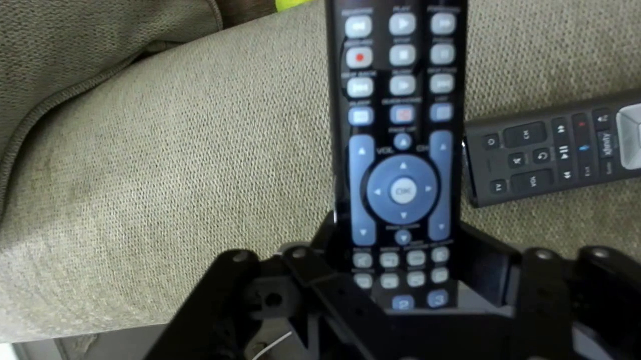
Prompt: Who is nearer to the camera, point 534,65 or point 299,264? Tell me briefly.
Response: Point 299,264, it seems.

Prompt: What distance is the black remote at pixel 403,190 from the camera at? Tell me briefly.
Response: Roughly 14.4 cm from the viewpoint.

Prompt: quick check: the grey remote at pixel 540,150 or point 173,115 closer to cam? Answer in a sentence.
Response: That would be the grey remote at pixel 540,150.

Prompt: i need the depth for point 4,113
Answer in a sentence.
Response: The camera is 28.1 cm from point 4,113.

Prompt: So how far away from us is point 138,172 in this picture? Tell me briefly.
Response: Maybe 28.5 cm.

